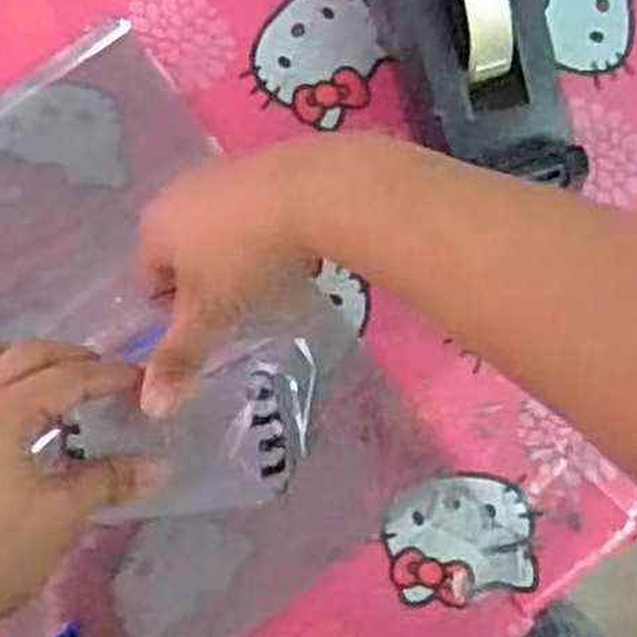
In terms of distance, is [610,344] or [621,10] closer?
[610,344]

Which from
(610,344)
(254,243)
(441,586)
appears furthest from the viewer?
(441,586)

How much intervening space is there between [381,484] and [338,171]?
0.249 metres

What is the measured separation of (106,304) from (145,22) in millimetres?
164

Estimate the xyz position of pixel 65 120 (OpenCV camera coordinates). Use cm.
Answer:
(-14.5, -11.3, 59.4)

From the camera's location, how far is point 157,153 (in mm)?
591

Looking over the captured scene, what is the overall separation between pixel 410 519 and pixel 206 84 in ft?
0.887

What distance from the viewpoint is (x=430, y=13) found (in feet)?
1.687

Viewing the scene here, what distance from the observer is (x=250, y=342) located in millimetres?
583

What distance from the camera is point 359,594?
0.578 metres

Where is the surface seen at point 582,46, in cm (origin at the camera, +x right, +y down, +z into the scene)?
(15.1, -15.6, 58.8)

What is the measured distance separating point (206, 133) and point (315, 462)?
0.196m

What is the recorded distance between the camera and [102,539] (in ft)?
1.920

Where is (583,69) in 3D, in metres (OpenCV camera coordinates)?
(0.152, -0.143, 0.590)

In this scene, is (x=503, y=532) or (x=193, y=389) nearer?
(x=193, y=389)

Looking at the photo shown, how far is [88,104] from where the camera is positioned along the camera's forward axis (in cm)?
59.4

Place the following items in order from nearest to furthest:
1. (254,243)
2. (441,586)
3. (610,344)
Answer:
1. (610,344)
2. (254,243)
3. (441,586)

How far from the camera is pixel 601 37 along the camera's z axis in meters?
0.587

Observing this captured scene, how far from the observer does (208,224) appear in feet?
1.377

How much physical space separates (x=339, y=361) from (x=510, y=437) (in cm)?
10.3

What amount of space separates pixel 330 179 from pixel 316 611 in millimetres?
289

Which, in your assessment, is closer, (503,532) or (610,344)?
(610,344)

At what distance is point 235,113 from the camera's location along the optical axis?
1.942ft
